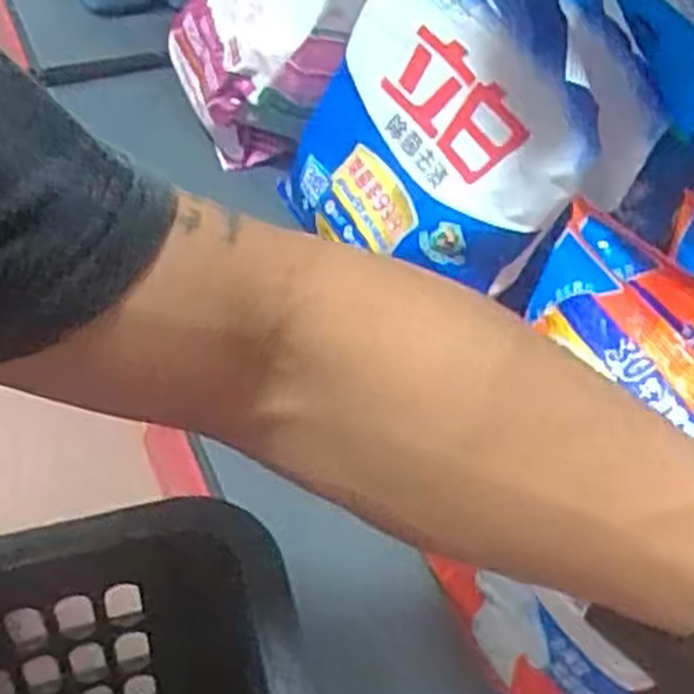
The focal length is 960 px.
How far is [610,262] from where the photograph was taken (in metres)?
0.472

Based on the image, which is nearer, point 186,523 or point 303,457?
point 303,457

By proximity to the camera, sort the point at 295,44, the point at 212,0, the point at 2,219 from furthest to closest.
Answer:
the point at 212,0
the point at 295,44
the point at 2,219

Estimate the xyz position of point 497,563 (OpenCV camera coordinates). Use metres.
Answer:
(0.051, 0.073, 0.327)

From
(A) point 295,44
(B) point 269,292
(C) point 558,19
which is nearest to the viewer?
(B) point 269,292

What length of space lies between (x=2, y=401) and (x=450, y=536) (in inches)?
16.84

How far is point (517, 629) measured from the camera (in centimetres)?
44.8

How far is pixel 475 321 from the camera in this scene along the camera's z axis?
0.314 meters

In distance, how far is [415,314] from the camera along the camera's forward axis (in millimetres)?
312

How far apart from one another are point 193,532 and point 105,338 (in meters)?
0.137

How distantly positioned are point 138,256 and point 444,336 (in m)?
0.100

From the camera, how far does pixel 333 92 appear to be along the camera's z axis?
0.653 meters

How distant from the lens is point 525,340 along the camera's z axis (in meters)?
0.314

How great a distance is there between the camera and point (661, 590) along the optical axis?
0.315m

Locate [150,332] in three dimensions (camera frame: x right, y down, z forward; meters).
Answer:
(-0.058, -0.004, 0.287)

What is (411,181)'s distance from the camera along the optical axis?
0.605m

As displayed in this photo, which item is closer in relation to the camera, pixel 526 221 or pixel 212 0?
pixel 526 221

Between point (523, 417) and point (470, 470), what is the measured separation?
0.024 meters

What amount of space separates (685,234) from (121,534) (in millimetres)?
332

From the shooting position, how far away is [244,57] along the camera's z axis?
2.206ft

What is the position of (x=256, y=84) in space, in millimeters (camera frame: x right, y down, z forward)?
(-65, -188, 680)

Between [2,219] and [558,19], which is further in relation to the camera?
[558,19]

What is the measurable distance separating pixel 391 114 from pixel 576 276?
7.84 inches
